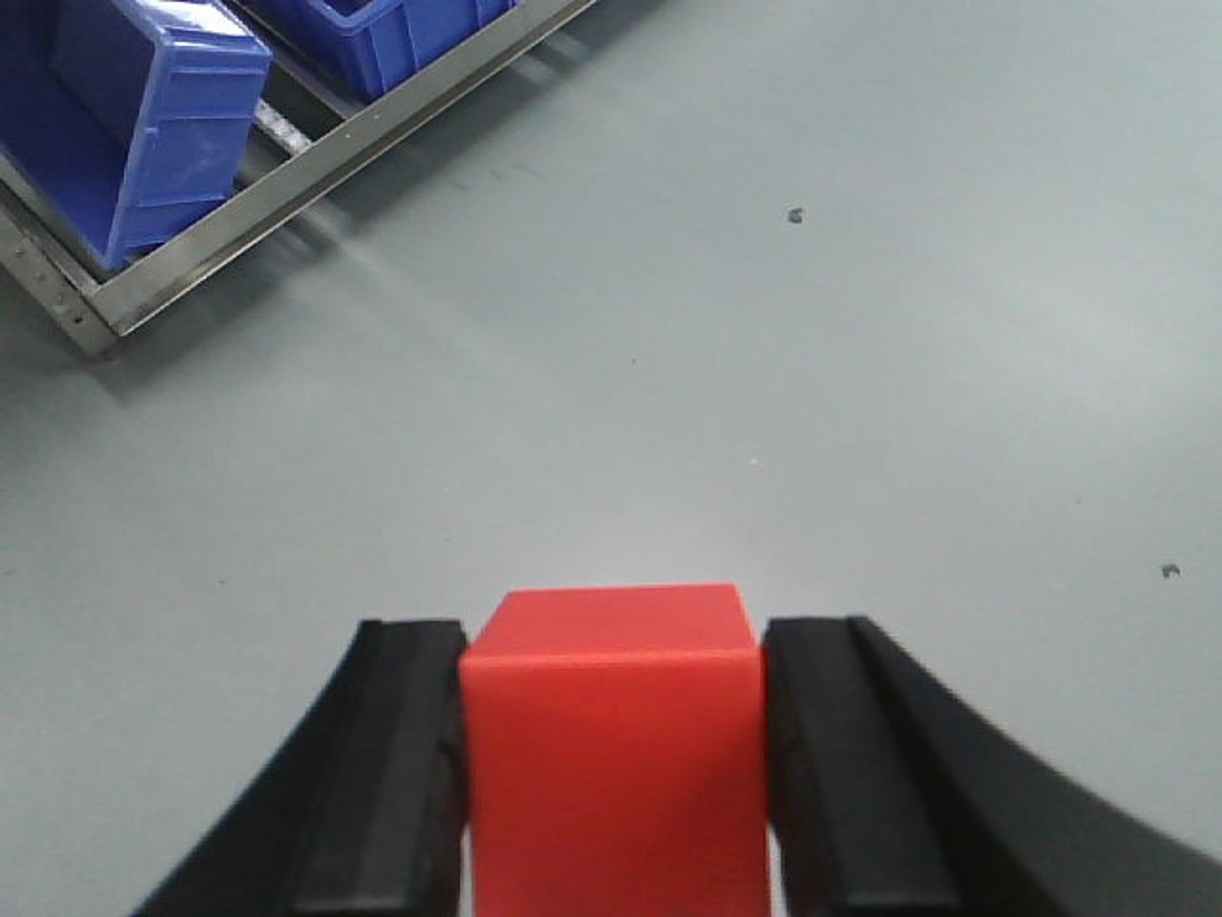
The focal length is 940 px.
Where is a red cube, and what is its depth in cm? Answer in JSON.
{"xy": [613, 702], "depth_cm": 10.6}
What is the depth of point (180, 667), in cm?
113.0
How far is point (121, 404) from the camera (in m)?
1.460
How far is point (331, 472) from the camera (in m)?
1.223
